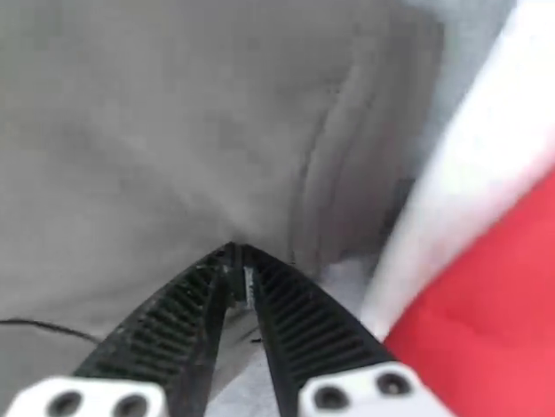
> Where along the depth axis is pixel (x=257, y=135), counting from the camera? (Unit: cm)
The depth is 11.9 cm.
> If you measured from the camera, would pixel (x=366, y=387) or pixel (x=220, y=139) be closer?
The closer one is pixel (x=366, y=387).
> Could you figure out which of pixel (x=454, y=15) and pixel (x=162, y=225) is farther away?
It's pixel (x=162, y=225).
> What's the length of the vector from pixel (x=471, y=145) to pixel (x=220, y=139)? (Unit: cm)
Best guess: 6.7 cm.
> Please estimate how far pixel (x=144, y=370) lies from pixel (x=162, y=225). (Unit: cm)
Close to 5.7 cm.
